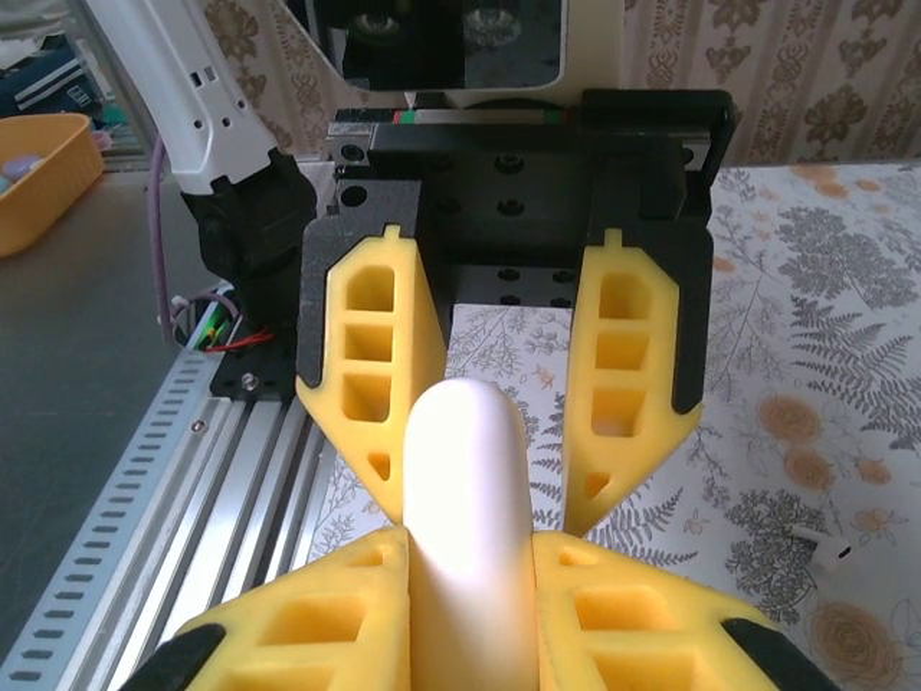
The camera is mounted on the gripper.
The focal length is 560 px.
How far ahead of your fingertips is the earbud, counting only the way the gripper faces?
Approximately 168 millimeters.

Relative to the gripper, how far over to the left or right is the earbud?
Right: 211 millimeters.

